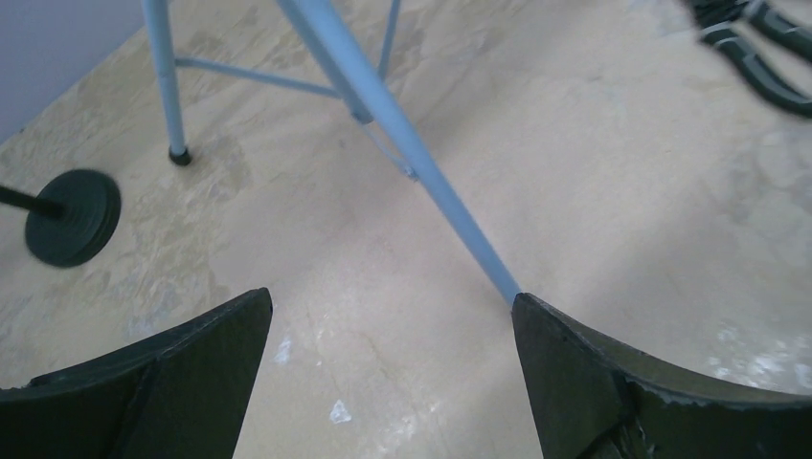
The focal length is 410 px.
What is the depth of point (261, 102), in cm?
43.0
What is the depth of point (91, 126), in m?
0.48
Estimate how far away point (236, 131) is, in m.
0.43
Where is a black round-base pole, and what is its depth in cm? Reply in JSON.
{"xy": [69, 234], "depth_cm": 42.0}
